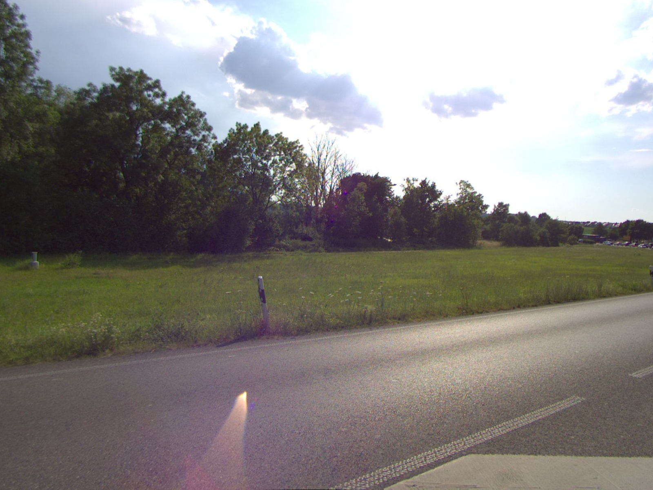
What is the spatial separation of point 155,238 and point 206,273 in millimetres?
16824

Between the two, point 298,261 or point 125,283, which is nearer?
point 125,283

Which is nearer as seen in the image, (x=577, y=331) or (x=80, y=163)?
(x=577, y=331)

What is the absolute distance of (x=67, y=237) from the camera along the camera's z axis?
1176 inches

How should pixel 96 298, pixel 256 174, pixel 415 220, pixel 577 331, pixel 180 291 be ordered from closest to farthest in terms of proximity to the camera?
pixel 577 331
pixel 96 298
pixel 180 291
pixel 256 174
pixel 415 220

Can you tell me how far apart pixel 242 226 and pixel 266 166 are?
8.49m

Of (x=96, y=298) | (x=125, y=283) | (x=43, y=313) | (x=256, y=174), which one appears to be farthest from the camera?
(x=256, y=174)

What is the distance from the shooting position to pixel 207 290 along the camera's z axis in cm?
1434

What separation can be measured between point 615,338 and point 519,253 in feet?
161

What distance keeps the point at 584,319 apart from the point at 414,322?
3.95 meters

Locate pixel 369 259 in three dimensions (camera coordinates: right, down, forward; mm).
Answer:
(3595, 1221, 34255)

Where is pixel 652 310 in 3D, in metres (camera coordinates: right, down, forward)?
(8.29, 1.60, 10.43)

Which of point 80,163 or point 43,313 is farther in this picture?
point 80,163

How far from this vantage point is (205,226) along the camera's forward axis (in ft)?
125

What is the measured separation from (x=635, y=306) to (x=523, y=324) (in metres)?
5.45

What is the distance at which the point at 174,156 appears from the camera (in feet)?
149

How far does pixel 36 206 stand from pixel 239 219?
17063 mm

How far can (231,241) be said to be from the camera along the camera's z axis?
1570 inches

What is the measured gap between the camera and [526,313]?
31.7 ft

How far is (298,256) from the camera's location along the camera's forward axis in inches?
1354

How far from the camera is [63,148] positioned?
108ft

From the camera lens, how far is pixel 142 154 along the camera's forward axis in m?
33.5

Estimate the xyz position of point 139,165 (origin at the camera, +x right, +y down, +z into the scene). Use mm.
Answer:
(-16658, -6757, 35401)
